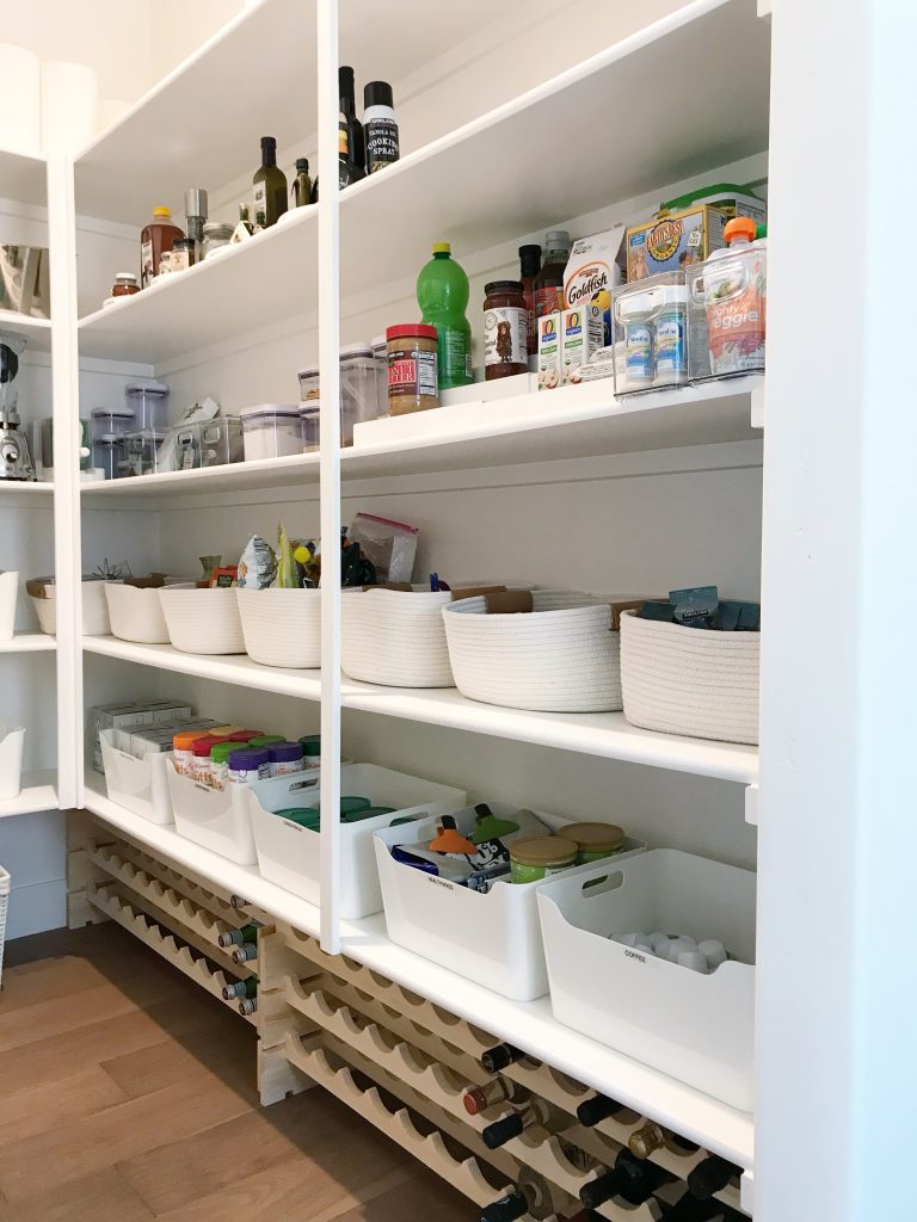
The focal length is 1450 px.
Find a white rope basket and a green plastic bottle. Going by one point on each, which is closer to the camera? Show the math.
White rope basket: pixel (539, 653), depth ≈ 203.0 cm
Green plastic bottle: pixel (447, 314), depth ≈ 234.3 cm
Compare the depths: 203.0 < 234.3
Closer: white rope basket
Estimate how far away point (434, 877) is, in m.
2.13
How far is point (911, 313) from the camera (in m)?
1.59
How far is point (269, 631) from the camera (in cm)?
258.7
